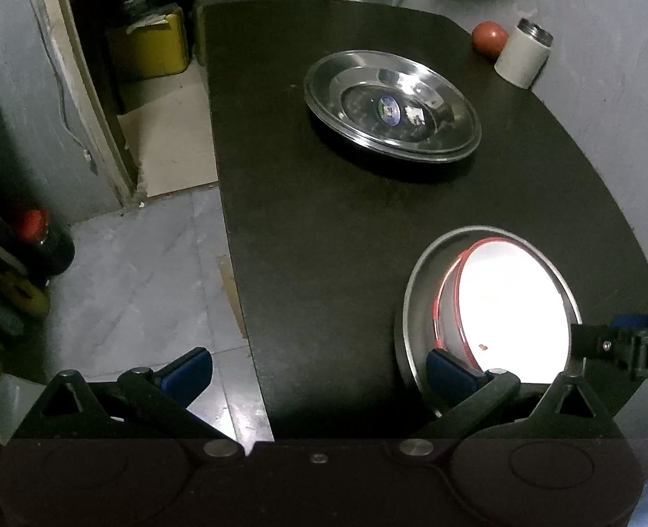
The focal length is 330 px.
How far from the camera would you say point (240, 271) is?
0.686ft

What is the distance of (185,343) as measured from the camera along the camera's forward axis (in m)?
0.90

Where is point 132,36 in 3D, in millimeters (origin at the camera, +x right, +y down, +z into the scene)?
(-915, -1111, 1136)

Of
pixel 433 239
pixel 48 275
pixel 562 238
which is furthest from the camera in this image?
pixel 48 275

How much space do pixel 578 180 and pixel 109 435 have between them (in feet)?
1.57

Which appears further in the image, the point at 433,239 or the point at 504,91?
the point at 504,91

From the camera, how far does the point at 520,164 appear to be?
12.11 inches

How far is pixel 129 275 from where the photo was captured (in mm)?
970

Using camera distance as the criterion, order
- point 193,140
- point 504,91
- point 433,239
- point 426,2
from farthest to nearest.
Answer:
point 193,140, point 426,2, point 504,91, point 433,239

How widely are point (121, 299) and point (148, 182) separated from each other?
0.47m

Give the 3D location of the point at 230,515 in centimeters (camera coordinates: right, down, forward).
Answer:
(-1.4, 3.9, 3.9)

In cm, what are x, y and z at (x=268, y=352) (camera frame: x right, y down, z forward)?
(-3.2, 5.1, 18.8)

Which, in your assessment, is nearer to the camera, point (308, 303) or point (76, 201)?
point (308, 303)

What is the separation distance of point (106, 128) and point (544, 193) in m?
1.10

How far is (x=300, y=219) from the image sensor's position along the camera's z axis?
0.765ft

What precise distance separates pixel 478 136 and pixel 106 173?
1099 mm

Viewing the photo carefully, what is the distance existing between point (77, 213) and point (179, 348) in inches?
26.59

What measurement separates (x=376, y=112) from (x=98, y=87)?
0.93 m

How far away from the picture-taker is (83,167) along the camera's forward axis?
84.5 cm

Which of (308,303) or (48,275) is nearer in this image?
(308,303)

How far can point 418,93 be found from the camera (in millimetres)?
307

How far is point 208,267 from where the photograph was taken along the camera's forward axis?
102.2 centimetres

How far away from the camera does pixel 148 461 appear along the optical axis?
48 mm
